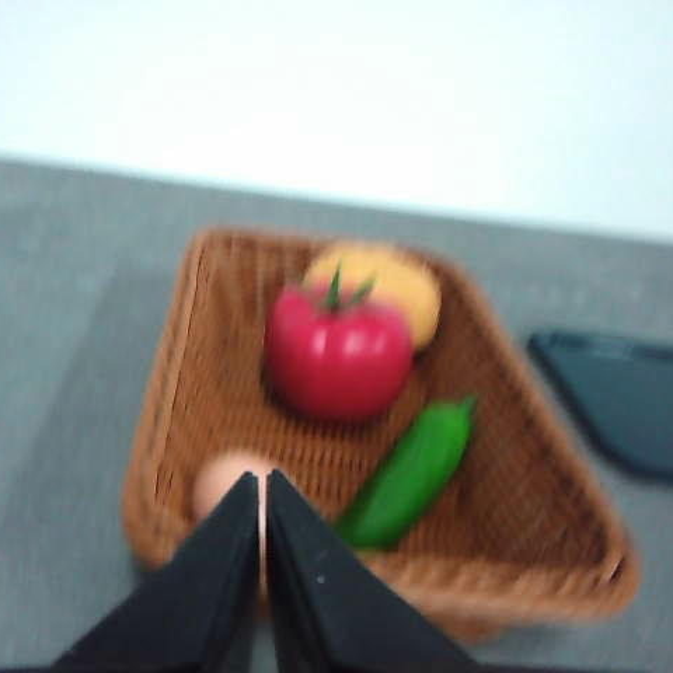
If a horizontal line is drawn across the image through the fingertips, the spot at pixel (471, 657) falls below it.
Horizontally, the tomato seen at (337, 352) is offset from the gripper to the right.
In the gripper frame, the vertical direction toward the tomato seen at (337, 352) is down.
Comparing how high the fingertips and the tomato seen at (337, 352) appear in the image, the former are lower.
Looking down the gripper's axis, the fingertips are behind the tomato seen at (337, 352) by 20.0cm.
